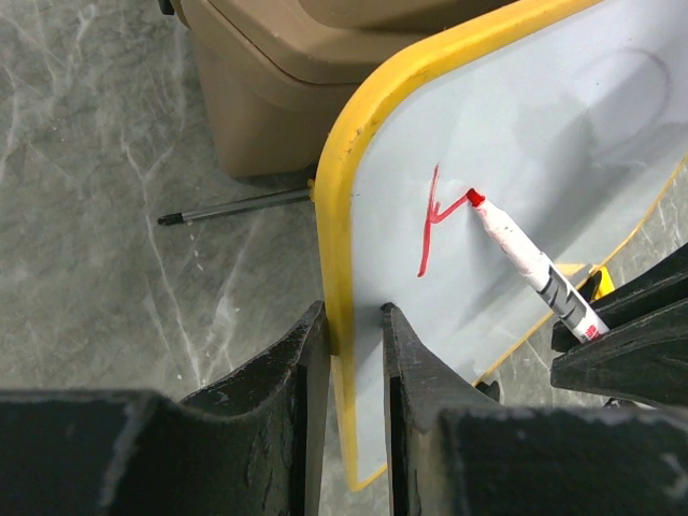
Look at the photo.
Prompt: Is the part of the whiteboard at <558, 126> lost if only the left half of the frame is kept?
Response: Yes.

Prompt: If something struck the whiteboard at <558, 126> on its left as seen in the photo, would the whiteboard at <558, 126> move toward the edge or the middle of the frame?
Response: The edge.

